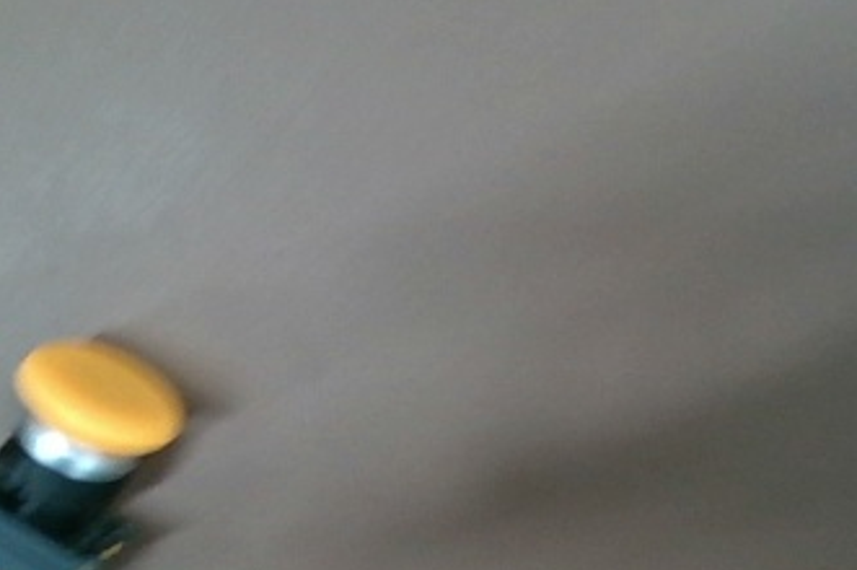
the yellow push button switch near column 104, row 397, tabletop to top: 3.2 centimetres.
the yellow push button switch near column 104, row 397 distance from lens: 23.7 centimetres.
